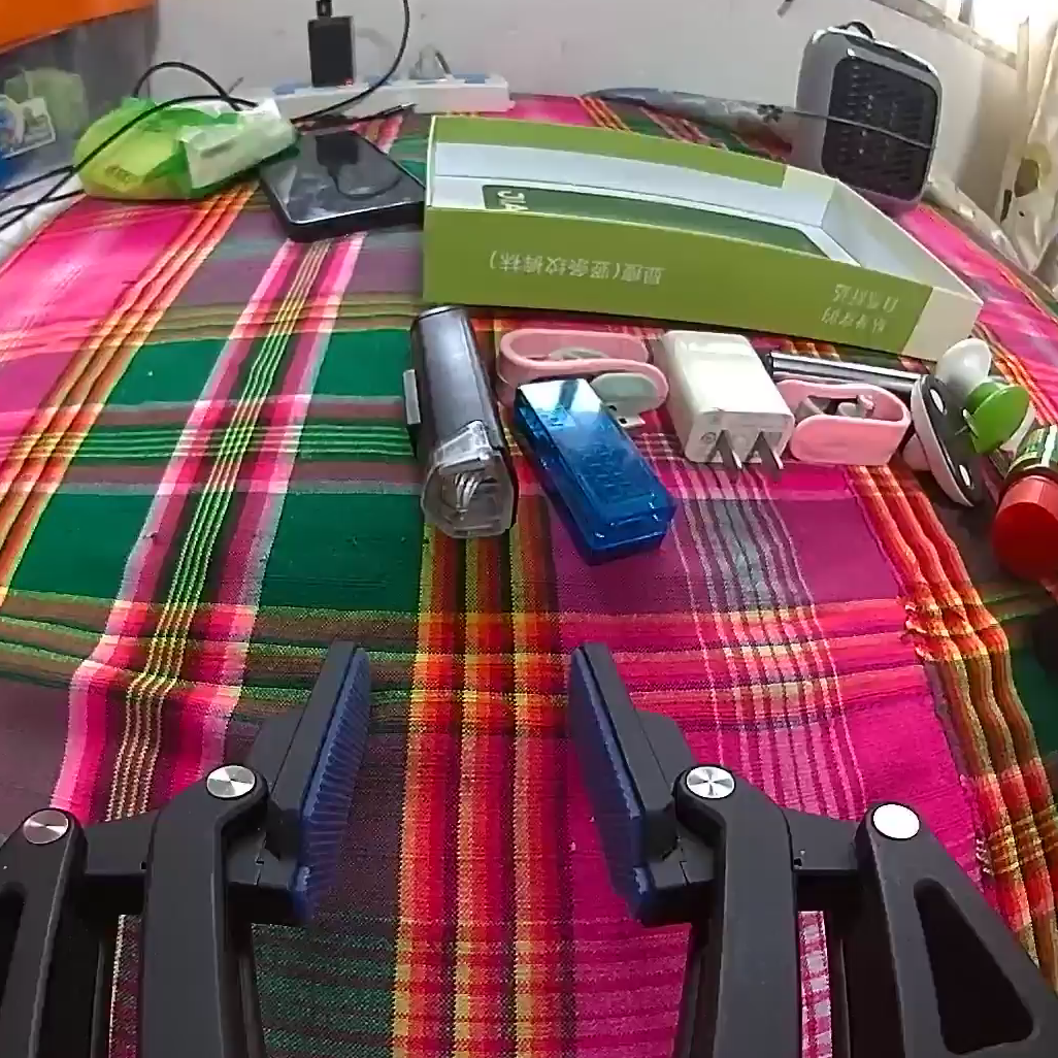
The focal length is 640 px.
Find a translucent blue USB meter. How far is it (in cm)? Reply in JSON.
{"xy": [608, 492], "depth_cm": 14.4}
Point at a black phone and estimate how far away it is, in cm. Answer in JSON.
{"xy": [333, 185], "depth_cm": 30.5}
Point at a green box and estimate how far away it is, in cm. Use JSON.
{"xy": [517, 190], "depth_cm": 29.4}
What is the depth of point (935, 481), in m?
0.171
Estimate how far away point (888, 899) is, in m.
0.050
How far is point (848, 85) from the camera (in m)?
0.308
